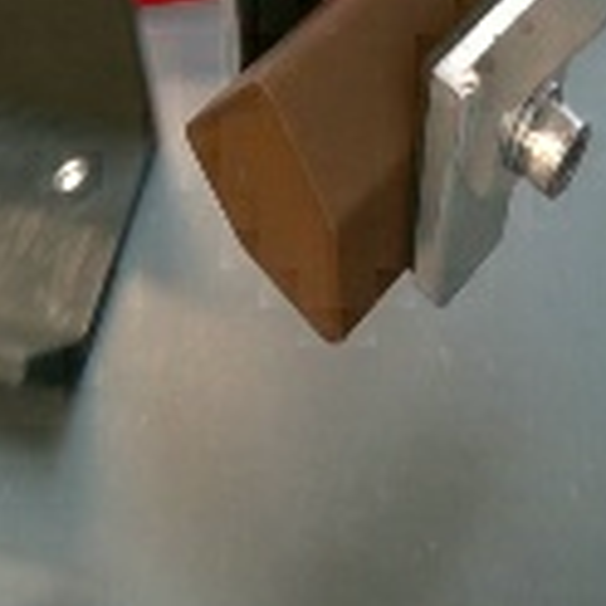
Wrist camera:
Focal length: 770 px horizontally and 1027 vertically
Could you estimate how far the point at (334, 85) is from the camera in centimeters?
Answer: 11.3 centimeters.
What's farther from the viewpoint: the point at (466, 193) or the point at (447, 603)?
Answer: The point at (447, 603).
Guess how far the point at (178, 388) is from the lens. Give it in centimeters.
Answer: 25.3 centimeters.
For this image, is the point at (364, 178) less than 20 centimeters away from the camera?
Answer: Yes.
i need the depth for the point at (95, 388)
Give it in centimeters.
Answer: 25.4 centimeters.
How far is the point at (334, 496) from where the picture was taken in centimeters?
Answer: 23.5 centimeters.
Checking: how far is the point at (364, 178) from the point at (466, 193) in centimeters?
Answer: 1.6 centimeters.
